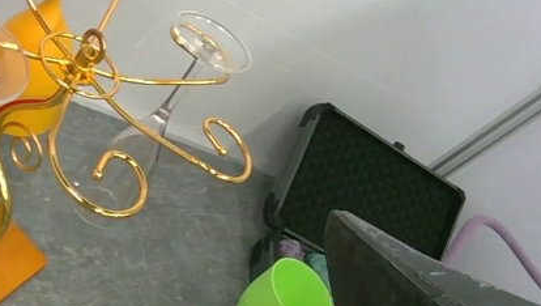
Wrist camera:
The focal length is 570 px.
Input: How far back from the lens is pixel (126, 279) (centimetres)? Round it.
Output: About 67cm.
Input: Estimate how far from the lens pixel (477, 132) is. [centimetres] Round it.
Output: 108cm from the camera.
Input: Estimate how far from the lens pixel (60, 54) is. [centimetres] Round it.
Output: Pixel (60, 54) sits about 35cm away.
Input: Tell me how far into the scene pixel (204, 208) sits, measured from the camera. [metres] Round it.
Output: 0.84m or so.
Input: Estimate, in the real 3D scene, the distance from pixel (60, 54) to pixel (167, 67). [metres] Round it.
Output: Roughly 0.48m in a straight line.
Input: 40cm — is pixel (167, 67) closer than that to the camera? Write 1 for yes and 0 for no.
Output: 0
